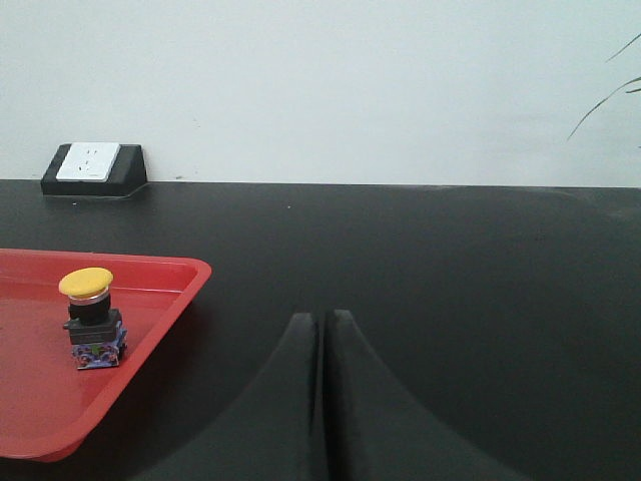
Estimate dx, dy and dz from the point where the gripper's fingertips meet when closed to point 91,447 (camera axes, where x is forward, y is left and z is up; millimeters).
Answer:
(214, 153, -119)

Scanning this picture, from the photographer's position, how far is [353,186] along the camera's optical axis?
85.6 centimetres

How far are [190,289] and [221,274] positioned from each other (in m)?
0.095

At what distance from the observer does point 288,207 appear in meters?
0.764

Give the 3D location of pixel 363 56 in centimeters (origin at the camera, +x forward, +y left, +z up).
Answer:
(79.4, -6.9, 26.8)

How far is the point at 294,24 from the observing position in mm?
786

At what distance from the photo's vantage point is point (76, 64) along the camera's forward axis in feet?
2.778

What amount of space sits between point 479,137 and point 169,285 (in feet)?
1.834

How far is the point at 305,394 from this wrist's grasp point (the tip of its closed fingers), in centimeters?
3.9

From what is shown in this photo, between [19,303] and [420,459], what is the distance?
55.1cm

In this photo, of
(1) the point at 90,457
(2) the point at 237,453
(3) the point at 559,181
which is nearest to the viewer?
(2) the point at 237,453

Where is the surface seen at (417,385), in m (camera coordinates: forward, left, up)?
(0.387, -0.075, -0.125)

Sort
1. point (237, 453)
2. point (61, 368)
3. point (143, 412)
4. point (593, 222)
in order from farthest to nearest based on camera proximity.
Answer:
point (593, 222)
point (61, 368)
point (143, 412)
point (237, 453)

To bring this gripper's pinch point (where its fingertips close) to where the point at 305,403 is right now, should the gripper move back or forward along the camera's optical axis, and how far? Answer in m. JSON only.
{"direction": "back", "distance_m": 0.041}

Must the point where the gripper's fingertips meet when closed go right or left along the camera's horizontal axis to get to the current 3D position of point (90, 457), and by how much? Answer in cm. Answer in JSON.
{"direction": "left", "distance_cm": 15.0}

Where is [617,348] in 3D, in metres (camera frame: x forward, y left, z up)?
(0.427, -0.253, -0.106)

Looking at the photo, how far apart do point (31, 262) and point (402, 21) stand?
1.994 ft

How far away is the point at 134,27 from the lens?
814 millimetres

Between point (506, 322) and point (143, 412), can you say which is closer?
point (143, 412)

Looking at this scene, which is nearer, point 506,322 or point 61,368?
point 61,368

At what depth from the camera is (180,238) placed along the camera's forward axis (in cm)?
66.4

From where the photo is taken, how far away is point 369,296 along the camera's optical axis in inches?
20.23

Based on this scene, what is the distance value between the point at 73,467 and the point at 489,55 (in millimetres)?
749

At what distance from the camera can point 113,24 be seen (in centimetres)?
81.5

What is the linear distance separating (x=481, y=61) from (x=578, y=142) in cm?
21.1

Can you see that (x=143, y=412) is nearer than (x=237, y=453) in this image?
No

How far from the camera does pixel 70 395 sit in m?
0.379
